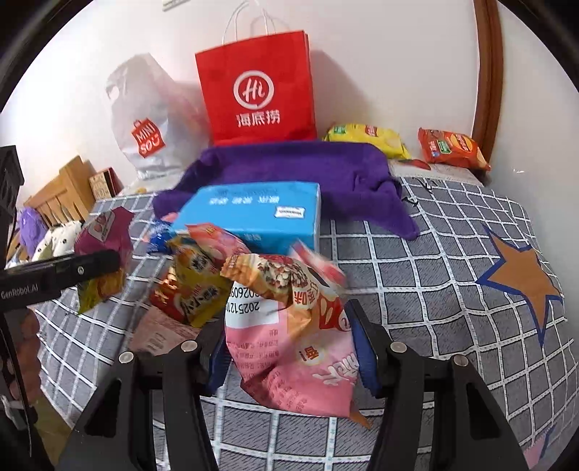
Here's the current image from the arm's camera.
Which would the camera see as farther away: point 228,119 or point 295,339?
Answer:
Point 228,119.
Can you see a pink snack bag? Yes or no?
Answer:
Yes.
